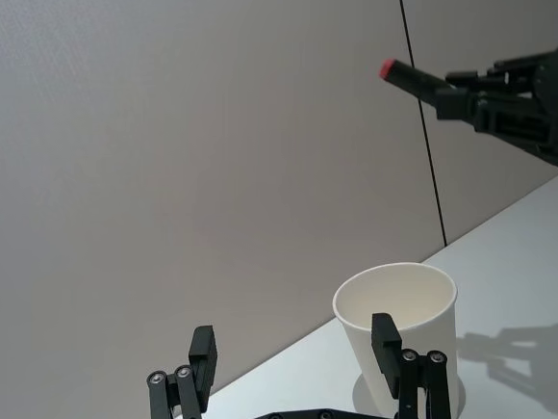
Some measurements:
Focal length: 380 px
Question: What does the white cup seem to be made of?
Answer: Paper or plastic

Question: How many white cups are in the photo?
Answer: There is one white cup.

Question: Quick one: depth of the pen holder @ (402, 319)? (Unit: m)
Answer: About 0.320 m.

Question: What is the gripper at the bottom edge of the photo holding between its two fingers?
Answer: Nothing

